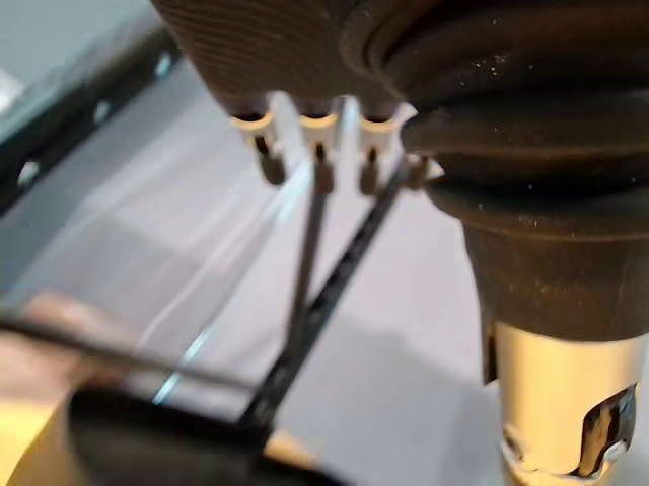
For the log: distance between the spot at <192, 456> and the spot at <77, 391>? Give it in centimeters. approx. 8.2 centimeters
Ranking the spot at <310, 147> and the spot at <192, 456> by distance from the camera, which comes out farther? the spot at <192, 456>
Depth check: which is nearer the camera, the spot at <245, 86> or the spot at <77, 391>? the spot at <245, 86>
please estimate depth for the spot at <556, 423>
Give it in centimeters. approx. 7.7 centimeters
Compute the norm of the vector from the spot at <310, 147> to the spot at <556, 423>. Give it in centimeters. approx. 12.4 centimeters
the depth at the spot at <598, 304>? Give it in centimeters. approx. 5.9 centimeters
